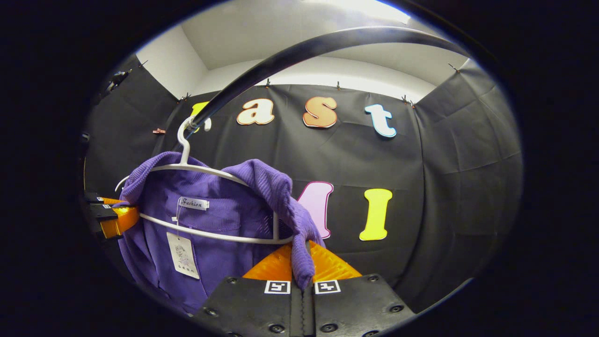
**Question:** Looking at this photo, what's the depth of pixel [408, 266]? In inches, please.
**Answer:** Looks like 22.0 inches.

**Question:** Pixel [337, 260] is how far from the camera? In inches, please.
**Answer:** 3.7 inches.

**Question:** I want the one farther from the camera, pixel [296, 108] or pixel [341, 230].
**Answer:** Farther: pixel [296, 108]

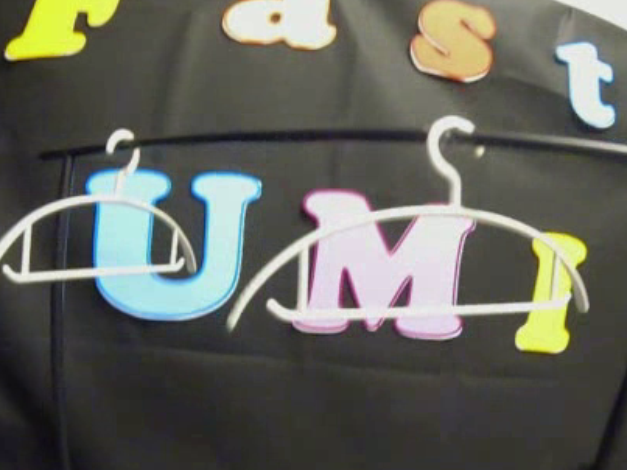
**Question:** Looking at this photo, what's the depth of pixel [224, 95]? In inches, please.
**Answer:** Looks like 36.5 inches.

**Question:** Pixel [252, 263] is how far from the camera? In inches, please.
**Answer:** 36.1 inches.

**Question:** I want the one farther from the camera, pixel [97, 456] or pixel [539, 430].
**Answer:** Farther: pixel [539, 430]

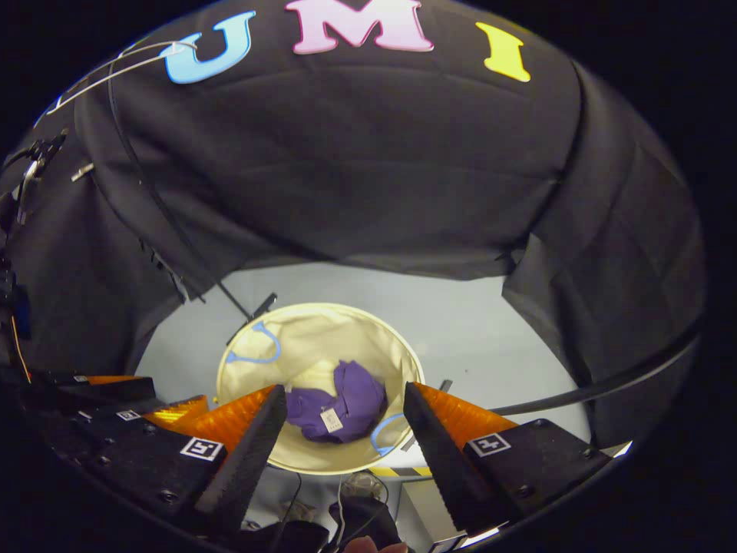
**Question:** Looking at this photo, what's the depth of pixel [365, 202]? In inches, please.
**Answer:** Looks like 30.4 inches.

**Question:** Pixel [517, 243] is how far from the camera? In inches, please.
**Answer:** 37.3 inches.

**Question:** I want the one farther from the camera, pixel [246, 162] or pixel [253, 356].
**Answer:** Farther: pixel [246, 162]

